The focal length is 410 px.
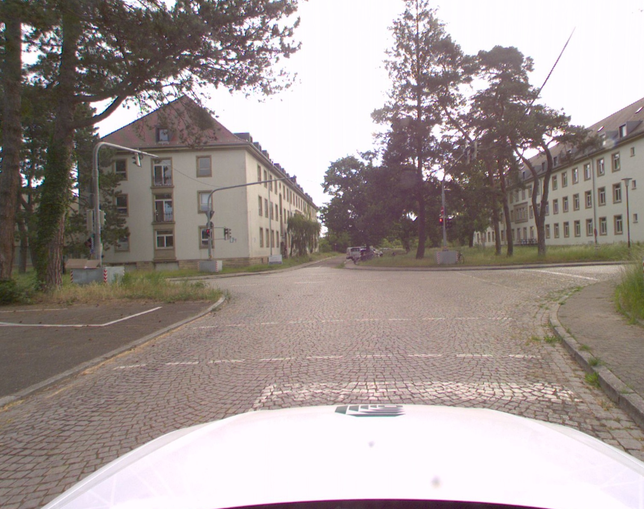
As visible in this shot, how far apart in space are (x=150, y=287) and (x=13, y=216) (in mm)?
4734

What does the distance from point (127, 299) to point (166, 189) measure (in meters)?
31.2

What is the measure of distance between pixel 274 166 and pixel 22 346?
4590cm

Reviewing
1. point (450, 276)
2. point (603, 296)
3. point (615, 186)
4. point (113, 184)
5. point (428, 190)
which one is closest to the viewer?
point (603, 296)

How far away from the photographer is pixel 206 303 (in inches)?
492

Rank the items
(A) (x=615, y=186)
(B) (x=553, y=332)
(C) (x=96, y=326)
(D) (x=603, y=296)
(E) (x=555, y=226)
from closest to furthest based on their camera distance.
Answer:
(B) (x=553, y=332) < (C) (x=96, y=326) < (D) (x=603, y=296) < (A) (x=615, y=186) < (E) (x=555, y=226)

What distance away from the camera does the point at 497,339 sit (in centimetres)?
655

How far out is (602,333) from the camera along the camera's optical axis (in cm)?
618

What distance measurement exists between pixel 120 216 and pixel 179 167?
7.44 metres

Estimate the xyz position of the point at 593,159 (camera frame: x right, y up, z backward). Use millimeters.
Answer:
(33449, 11483, -47683)

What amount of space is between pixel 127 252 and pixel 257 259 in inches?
487

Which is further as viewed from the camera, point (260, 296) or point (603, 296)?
point (260, 296)

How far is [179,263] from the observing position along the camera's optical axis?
139 ft

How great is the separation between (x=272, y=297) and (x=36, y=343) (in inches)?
274

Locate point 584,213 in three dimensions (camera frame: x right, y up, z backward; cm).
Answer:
(3394, 517, -5030)

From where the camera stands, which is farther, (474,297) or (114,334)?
(474,297)

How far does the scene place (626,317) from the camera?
7.20m

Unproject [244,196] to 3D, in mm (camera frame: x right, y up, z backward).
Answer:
(-7496, 5688, -41764)

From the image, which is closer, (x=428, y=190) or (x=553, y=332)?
(x=553, y=332)

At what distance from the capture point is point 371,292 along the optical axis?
14.3m

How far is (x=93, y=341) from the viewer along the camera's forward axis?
8199 millimetres

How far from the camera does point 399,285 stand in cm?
1642

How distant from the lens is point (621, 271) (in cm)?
833
